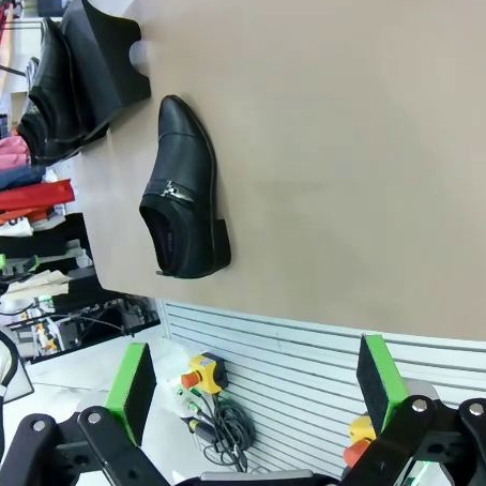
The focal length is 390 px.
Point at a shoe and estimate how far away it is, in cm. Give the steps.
Pixel: (179, 199)
Endpoints: (145, 193), (215, 181)
Size in pixels = √((215 - 145)² + (193 - 181)²) = 71 px
Actual size ≈ 9.9 cm
Depth = focal length × actual size / size in pixels = 390 × 9.9 / 71 = 54.4 cm
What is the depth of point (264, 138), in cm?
46.1
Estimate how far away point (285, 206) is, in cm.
46.0
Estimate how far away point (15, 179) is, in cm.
180.1
